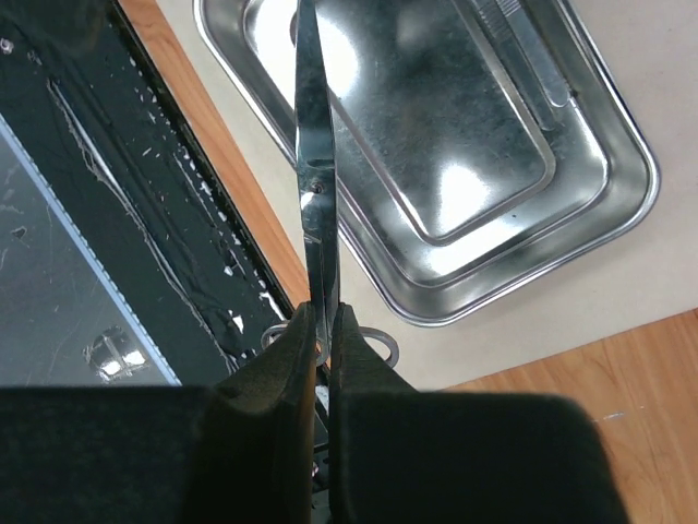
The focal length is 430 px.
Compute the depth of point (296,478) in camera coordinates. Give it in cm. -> Depth: 6.2 cm.
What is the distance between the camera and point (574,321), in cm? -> Maybe 28.4 cm.
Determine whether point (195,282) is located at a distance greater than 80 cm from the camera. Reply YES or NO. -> NO
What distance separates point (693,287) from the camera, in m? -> Looks like 0.263 m.
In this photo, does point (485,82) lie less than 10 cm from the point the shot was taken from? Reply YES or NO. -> NO
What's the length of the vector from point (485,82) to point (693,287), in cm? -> ~18.2 cm
